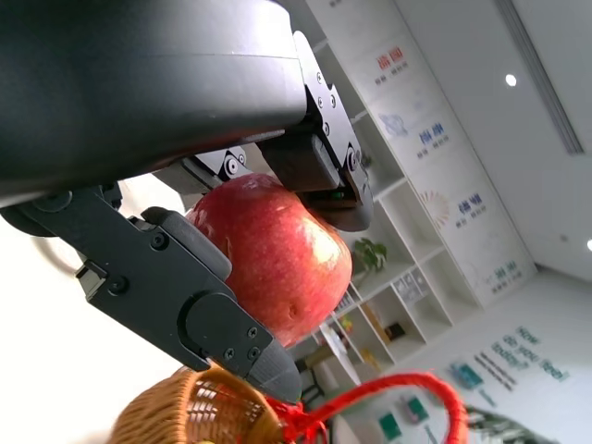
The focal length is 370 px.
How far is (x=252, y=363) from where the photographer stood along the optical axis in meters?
0.13

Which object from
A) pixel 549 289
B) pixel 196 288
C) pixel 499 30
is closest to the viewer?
pixel 196 288

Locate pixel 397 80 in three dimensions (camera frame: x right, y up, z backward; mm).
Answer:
(882, 1296, -3350)

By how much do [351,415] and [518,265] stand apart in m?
2.23

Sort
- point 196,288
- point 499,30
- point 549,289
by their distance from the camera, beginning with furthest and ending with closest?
point 549,289
point 499,30
point 196,288

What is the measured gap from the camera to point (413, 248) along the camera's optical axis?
3833 millimetres

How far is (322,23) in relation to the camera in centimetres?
323.5

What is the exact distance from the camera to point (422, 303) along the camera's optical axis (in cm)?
391.8

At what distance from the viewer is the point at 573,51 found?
203.8 cm

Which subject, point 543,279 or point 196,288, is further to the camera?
point 543,279

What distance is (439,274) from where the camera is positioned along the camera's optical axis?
388.1 centimetres

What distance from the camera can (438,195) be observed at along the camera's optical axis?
3.53m

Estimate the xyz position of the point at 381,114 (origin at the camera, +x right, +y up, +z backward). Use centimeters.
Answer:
(74.5, 99.9, -338.7)

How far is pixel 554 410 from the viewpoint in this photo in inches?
97.23

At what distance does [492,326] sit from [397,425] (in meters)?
1.29

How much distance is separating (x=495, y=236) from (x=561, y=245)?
58.3 cm

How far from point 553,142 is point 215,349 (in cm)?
308.2

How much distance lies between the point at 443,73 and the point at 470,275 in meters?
1.95

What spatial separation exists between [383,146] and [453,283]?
1.66 metres

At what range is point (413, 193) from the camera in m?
3.52

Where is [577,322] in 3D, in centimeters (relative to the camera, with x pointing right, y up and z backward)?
(223.8, -81.2, -293.6)

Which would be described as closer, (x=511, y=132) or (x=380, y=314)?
(x=511, y=132)
